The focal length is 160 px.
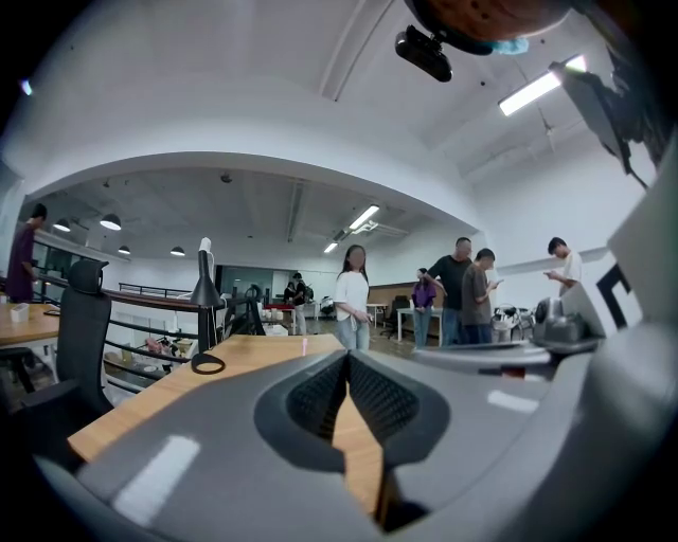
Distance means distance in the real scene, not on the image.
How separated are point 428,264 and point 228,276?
20.533ft

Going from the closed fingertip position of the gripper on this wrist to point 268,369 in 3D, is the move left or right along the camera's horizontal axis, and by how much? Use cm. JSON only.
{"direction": "left", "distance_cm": 4.7}

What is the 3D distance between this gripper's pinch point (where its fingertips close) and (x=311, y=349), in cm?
90.3

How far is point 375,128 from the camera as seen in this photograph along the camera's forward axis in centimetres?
156.3

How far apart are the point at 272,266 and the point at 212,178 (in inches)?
131.27

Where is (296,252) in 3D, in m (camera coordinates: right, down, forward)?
(-1.637, -0.633, 5.675)

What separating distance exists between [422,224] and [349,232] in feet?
6.160

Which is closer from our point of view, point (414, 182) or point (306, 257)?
point (414, 182)

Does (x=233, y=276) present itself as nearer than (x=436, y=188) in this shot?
No

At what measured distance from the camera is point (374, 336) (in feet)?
12.154

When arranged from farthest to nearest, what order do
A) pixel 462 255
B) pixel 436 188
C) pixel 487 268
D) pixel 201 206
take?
pixel 201 206, pixel 436 188, pixel 462 255, pixel 487 268

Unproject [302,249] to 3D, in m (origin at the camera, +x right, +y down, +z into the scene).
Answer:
(-1.425, -0.761, 5.778)

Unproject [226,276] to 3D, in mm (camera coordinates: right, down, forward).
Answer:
(-4101, 255, 4979)

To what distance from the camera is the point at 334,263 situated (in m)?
6.169

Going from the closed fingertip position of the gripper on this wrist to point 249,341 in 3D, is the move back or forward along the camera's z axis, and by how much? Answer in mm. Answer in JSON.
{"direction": "forward", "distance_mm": 820}

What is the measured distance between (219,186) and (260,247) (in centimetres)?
265.7

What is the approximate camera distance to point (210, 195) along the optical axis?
298.4 centimetres

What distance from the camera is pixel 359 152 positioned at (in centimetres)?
139.4

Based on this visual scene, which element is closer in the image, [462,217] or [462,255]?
[462,255]

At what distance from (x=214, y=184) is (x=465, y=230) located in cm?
500.8

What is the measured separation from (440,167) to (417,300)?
2.229 m

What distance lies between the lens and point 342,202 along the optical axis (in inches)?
150.82

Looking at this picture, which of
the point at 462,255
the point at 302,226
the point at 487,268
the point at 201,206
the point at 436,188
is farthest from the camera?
the point at 302,226

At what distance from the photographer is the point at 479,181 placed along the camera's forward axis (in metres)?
2.211

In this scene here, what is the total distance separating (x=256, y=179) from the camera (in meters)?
2.852

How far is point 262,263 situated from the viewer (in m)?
5.205

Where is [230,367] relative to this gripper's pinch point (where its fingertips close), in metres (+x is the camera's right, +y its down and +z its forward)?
(-0.476, 0.364, 0.422)
